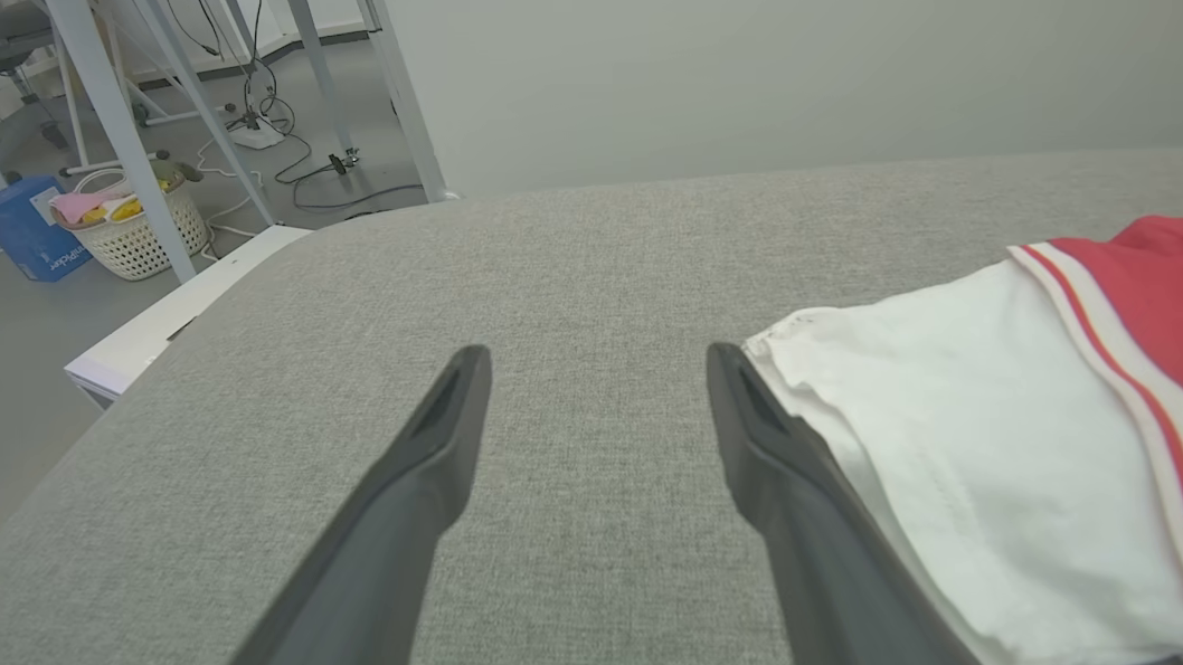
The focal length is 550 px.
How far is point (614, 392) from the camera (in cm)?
19.7
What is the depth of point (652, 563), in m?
0.149
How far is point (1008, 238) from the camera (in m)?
0.230
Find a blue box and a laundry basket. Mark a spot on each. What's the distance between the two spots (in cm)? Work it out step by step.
Blue box: at (37, 244), depth ≈ 112.6 cm
Laundry basket: at (122, 244), depth ≈ 105.2 cm
Offset across the image ≈ 26.3 cm
Depth offset = 112.6 − 105.2 = 7.4 cm
Straight-line distance = √(offset across the image² + depth offset²) = √(26.3² + 7.4²) = 27.3 cm
